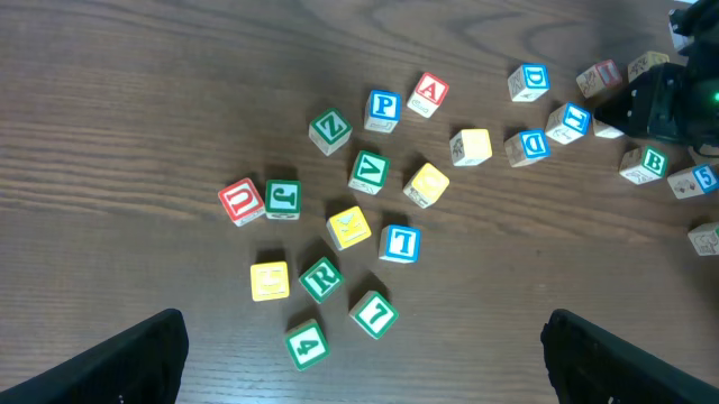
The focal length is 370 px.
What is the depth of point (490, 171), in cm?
40.3
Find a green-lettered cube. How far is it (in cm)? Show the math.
Location: (373, 312)
Edges: (360, 300), (388, 328)
Apparent size = √((388 - 360)² + (328 - 300)²) = 40 px
Real size ≈ 3.4 cm
Distance = focal length × real size / apparent size = 370 × 3.4 / 40 = 31.4 cm
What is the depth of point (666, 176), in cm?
44.7
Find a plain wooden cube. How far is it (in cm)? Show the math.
Location: (470, 146)
Edges: (451, 147), (491, 147)
Apparent size = 491 - 451 = 40 px
Real size ≈ 4.1 cm
Distance = focal length × real size / apparent size = 370 × 4.1 / 40 = 37.9 cm
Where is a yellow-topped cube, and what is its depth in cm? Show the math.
Location: (348, 226)
Edges: (331, 236), (364, 220)
Apparent size = √((364 - 331)² + (236 - 220)²) = 37 px
Real size ≈ 3.3 cm
Distance = focal length × real size / apparent size = 370 × 3.3 / 37 = 33.0 cm
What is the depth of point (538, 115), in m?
0.432
